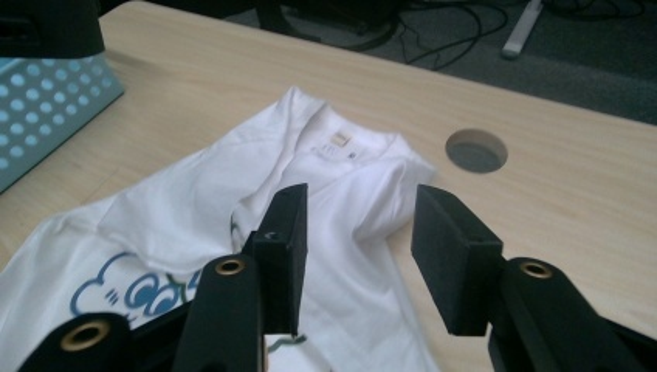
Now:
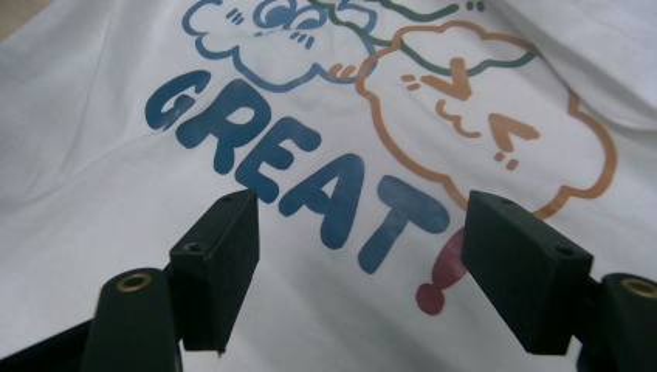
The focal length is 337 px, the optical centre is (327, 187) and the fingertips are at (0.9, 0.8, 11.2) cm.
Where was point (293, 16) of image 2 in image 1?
[155, 295]
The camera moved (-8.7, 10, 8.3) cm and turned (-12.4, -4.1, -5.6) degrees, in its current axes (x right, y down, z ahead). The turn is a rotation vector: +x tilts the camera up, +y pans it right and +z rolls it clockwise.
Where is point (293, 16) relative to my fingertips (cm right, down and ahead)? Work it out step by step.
In image 1: (155, 295)
Lens distortion: small
Without the rotation = (155, 295) rotated by (12.4, 4.1, 5.6) degrees = (185, 202)
Parallax in y = 202 - 16 = 186 px
Pixels from centre = 202 - 187 = 15 px
Depth = (focal length * move down - pixels from centre * move ahead) / parallax = (337 * 10 - 15 * 8.3) / 186 = (3370 - 124.5) / 186 = 3245.5 / 186 = 17.4 cm
Right of the camera = (x - centre x) * depth / focal length = (293 - 327) * 17.4 / 337 = -1.8 cm
Down from the camera = (y - centre y) * depth / focal length = (16 - 187) * 17.4 / 337 = -8.8 cm
From the fingertips = (right, down, depth) - fingertips = (-1.8, -8.8, 17.4) - (0.9, 0.8, 11.2) = (-2.7, -9.6, 6.2) cm
If I closed now, would that point be between the fingertips? no
